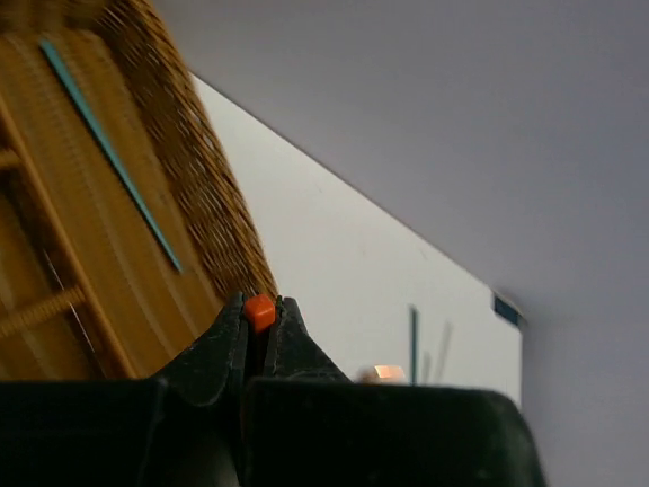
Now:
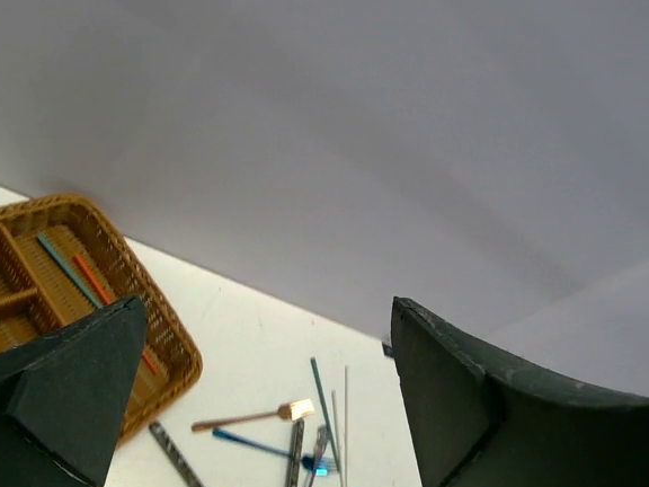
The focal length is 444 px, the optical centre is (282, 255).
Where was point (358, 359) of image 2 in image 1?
[462, 314]
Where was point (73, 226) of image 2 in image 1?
[111, 37]
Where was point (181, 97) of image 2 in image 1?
out of view
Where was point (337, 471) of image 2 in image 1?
hidden
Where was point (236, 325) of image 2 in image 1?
[329, 247]
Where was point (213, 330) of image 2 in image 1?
[298, 252]
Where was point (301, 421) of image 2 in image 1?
hidden
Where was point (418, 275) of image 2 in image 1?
[607, 235]
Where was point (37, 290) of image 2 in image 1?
[19, 159]
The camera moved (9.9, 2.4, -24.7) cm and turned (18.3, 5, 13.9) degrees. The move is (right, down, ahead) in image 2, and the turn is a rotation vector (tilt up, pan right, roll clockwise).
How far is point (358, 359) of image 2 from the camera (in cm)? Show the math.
Match in image 1: (462, 314)
Lens distortion: small
Corrected for the turn = (462, 314) rotated by (-18.3, -5, -13.9) degrees = (458, 419)
Parallax in x = 458 - 358 = 100 px
Pixels from centre = 458 - 282 = 176 px
Depth = (focal length · move right - pixels from centre · move ahead) / parallax = (444 · 9.9 - 176 · (-24.7)) / 100 = (4395.6 - (-4347.2)) / 100 = 8742.8 / 100 = 87.4 cm
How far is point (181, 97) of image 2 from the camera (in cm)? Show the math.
Match in image 1: out of view, so can't triangulate
Depth by eye ≈ 49.7 cm
